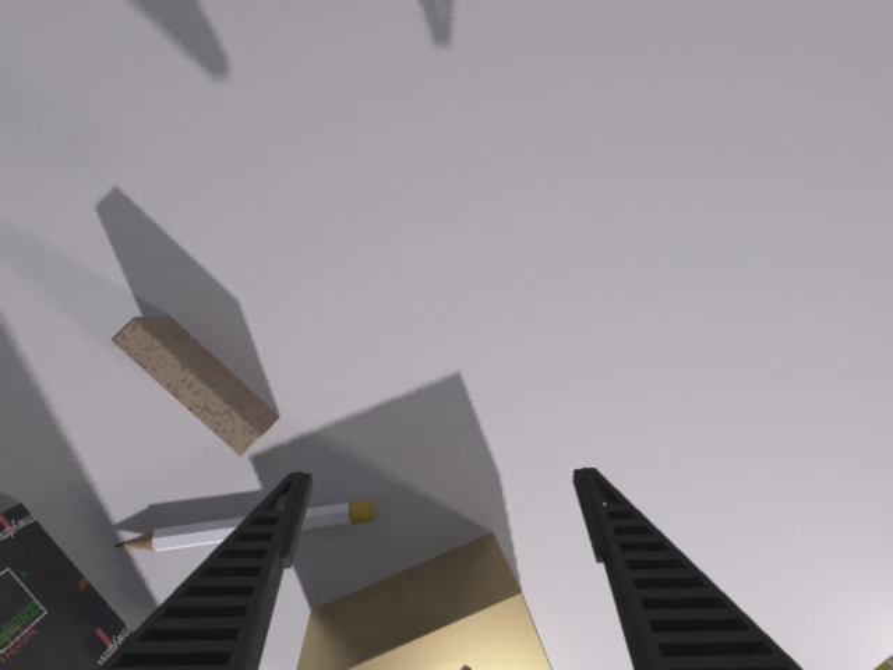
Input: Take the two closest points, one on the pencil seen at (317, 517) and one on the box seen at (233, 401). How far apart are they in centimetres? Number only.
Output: 3.3
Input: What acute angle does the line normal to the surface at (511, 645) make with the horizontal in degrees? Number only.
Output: 90
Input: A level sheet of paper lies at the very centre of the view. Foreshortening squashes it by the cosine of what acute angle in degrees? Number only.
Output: 7
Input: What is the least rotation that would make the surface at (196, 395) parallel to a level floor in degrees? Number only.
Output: 0
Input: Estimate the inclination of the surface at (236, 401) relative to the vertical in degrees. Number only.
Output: 1
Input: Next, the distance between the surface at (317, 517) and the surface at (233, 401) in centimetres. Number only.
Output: 6.4
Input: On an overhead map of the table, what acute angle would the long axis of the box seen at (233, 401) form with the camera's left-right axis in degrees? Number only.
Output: 45
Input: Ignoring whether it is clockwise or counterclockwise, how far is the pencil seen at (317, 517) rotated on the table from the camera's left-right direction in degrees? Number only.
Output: 6
